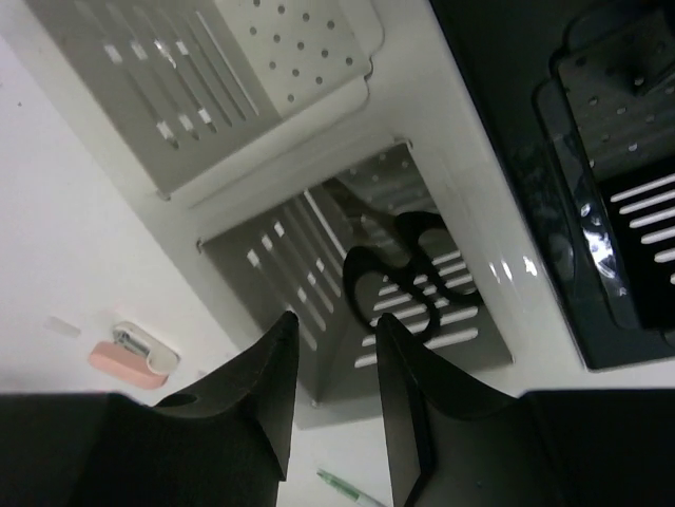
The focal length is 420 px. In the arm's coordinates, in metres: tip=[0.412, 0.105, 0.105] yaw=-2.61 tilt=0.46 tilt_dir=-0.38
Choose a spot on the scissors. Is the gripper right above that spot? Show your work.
Scissors: at (352, 208)
Going straight down, the gripper lands at: (356, 282)
Error right in the picture ≈ -0.017 m
Error up in the picture ≈ 0.010 m
Picture right, in the arm's axes = (cos(yaw), sin(yaw)) = (cos(-2.61), sin(-2.61)) = (-0.862, -0.507)
Picture up, in the arm's axes = (-sin(yaw), cos(yaw)) = (0.507, -0.862)
Move = error right × picture right + error up × picture up = -0.017 × (-0.862, -0.507) + 0.010 × (0.507, -0.862) = (0.020, 0.000) m
Target = tip + move = (0.412, 0.105) + (0.020, 0.000) = (0.432, 0.105) m
Length of the move = √(0.020² + 0.000²) = 0.02000 m
Lined up (within 0.02 m)? 0.02000 ≥ 0.02, so no
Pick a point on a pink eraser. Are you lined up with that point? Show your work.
Pink eraser: at (109, 358)
Going straight down, the gripper lands at: (356, 282)
Error right in the picture ≈ -0.223 m
Error up in the picture ≈ -0.140 m
Picture right, in the arm's axes = (cos(yaw), sin(yaw)) = (cos(-2.61), sin(-2.61)) = (-0.862, -0.507)
Picture up, in the arm's axes = (-sin(yaw), cos(yaw)) = (0.507, -0.862)
Move = error right × picture right + error up × picture up = -0.223 × (-0.862, -0.507) + (-0.140) × (0.507, -0.862) = (0.121, 0.234) m
Target = tip + move = (0.412, 0.105) + (0.121, 0.234) = (0.533, 0.339) m
Length of the move = √(0.121² + 0.234²) = 0.263 m
Lined up (within 0.02 m)? 0.263 ≥ 0.02, so no
